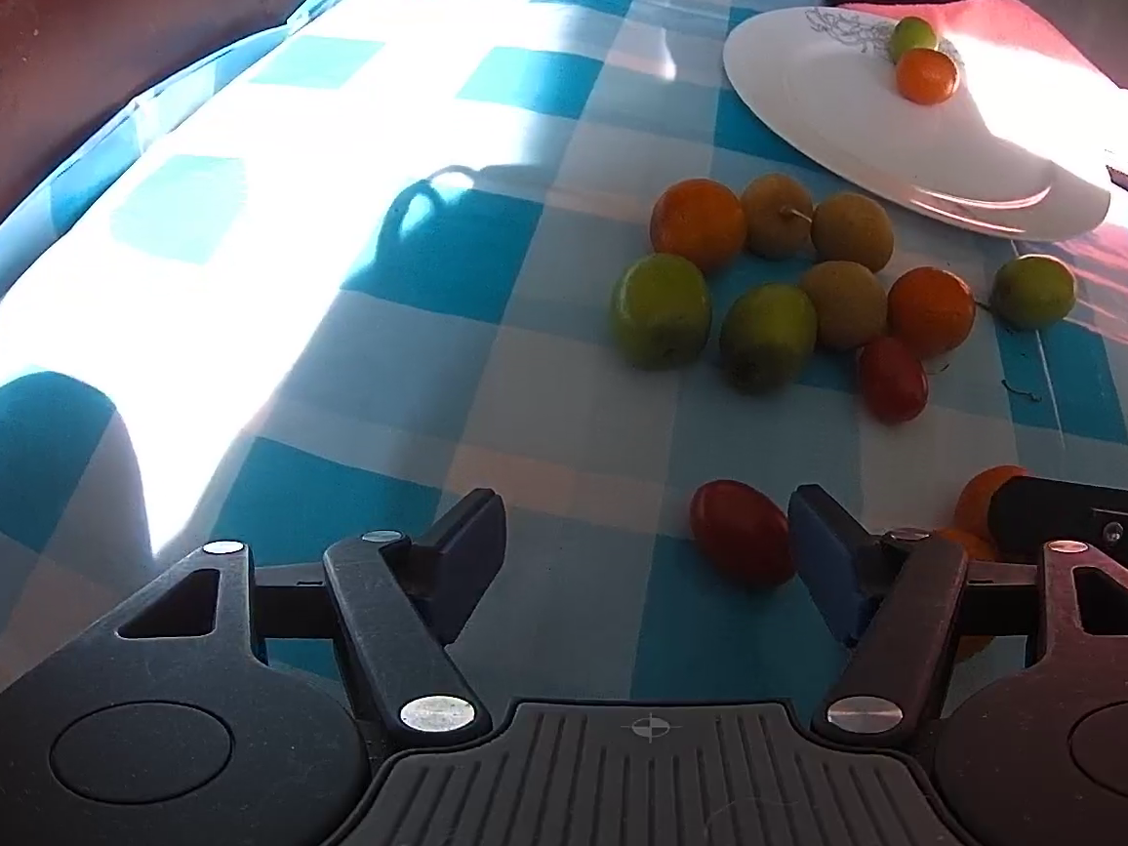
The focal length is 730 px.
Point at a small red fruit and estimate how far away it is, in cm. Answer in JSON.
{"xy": [741, 532], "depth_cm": 17.2}
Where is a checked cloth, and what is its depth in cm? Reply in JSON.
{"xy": [497, 159], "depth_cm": 27.2}
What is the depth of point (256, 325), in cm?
20.6
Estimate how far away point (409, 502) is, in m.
0.18
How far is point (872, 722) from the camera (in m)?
0.06
